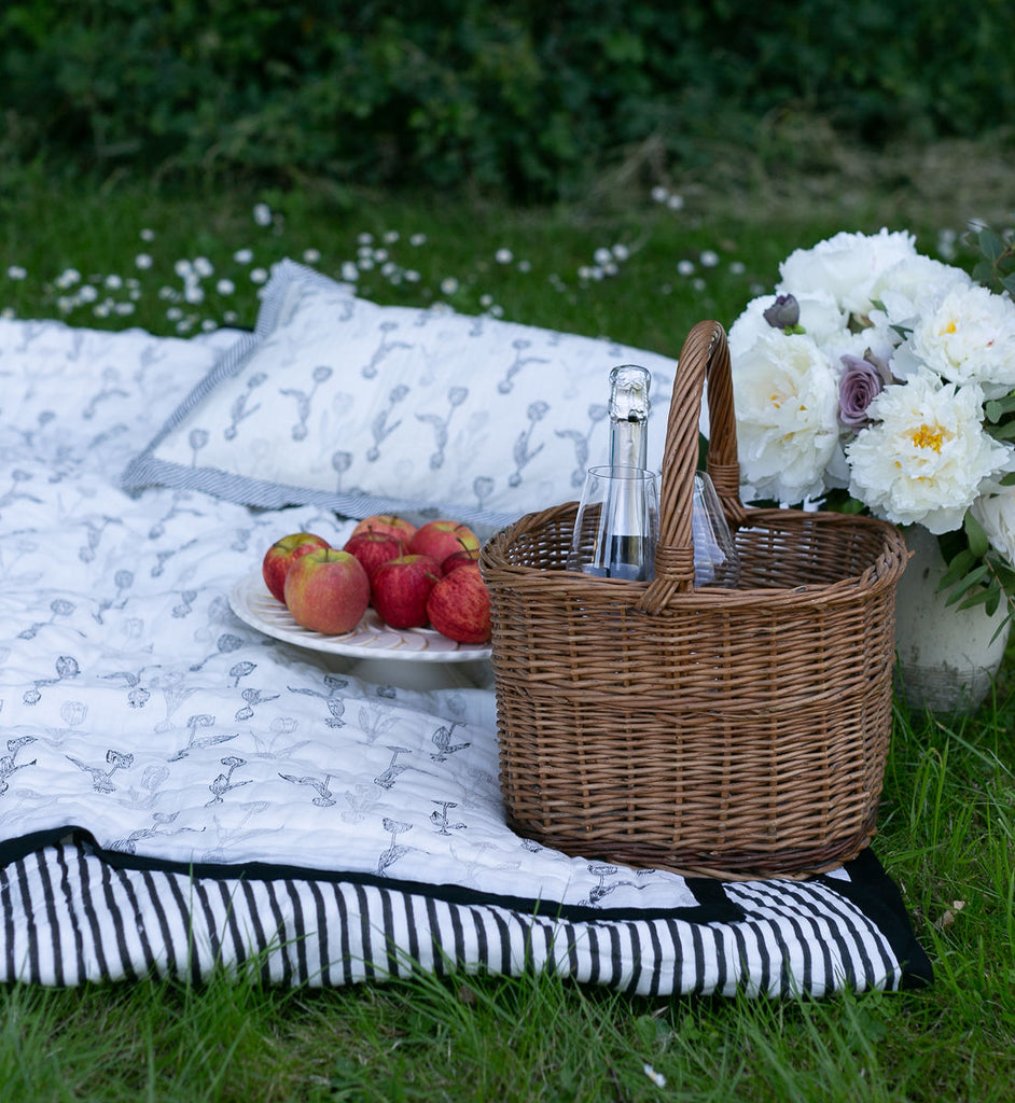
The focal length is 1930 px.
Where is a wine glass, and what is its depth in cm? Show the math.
Position in the image: (616, 524)
Opposite edges: (608, 577), (626, 466)
Size in pixels = √((626 − 608)² + (577 − 466)²) = 112 px
Real size ≈ 8.6 cm
Distance = focal length × real size / size in pixels = 1930 × 8.6 / 112 = 148.2 cm
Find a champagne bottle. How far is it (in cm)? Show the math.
Position in the image: (627, 490)
Opposite edges: (625, 576), (631, 364)
Size in pixels = √((631 − 625)² + (576 − 364)²) = 212 px
Real size ≈ 16.3 cm
Distance = focal length × real size / size in pixels = 1930 × 16.3 / 212 = 148.4 cm
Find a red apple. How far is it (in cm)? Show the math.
Position in the image: (327, 591)
Opposite edges: (313, 552), (343, 633)
Size in pixels = √((343 − 313)² + (633 − 552)²) = 86 px
Real size ≈ 7.4 cm
Distance = focal length × real size / size in pixels = 1930 × 7.4 / 86 = 166.1 cm
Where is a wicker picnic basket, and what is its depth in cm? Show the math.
Position in the image: (696, 675)
Opposite edges: (675, 865), (723, 331)
Size in pixels = √((723 − 675)² + (865 − 331)²) = 536 px
Real size ≈ 39.4 cm
Distance = focal length × real size / size in pixels = 1930 × 39.4 / 536 = 141.9 cm
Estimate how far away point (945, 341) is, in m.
1.53
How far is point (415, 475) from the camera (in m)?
2.04
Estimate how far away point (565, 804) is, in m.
1.45
